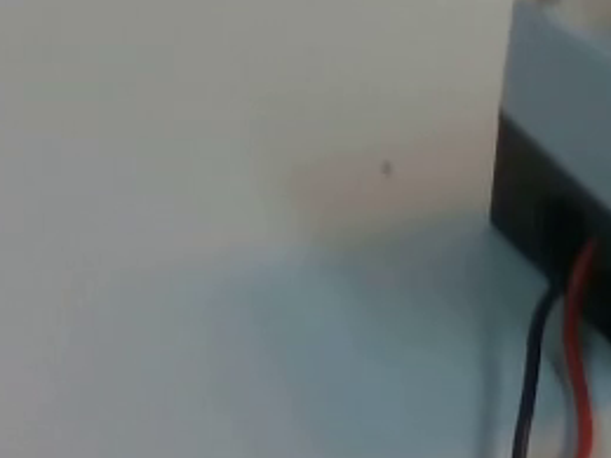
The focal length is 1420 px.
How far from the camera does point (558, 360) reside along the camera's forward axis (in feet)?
1.059

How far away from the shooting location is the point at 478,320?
1.095ft

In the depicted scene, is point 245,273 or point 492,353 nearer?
point 492,353

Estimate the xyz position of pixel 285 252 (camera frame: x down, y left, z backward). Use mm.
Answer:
(6, 5, -354)

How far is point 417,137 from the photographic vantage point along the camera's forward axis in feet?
1.294

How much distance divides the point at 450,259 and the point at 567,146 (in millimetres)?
48

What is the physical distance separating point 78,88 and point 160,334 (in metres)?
0.114

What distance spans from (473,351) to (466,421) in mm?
23

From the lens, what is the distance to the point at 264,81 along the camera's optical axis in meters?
0.419

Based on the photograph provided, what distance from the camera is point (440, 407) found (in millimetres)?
311

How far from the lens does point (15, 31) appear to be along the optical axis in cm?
44.4

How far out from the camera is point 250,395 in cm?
31.4

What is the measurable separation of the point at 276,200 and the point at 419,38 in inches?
3.68

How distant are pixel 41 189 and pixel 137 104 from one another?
0.047 m

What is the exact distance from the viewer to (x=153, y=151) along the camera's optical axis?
0.390 m

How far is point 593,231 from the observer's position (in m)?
0.318

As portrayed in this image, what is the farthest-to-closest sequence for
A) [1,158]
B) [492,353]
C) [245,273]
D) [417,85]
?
1. [417,85]
2. [1,158]
3. [245,273]
4. [492,353]

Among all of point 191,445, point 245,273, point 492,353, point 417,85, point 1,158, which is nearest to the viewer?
point 191,445

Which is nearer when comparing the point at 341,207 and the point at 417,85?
the point at 341,207

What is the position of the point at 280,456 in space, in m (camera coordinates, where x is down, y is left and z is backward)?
(0.048, 0.005, -0.300)

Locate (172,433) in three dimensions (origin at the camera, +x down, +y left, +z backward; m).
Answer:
(0.044, 0.028, -0.304)

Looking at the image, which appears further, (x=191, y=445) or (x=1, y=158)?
(x=1, y=158)

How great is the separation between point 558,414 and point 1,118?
18.4 centimetres
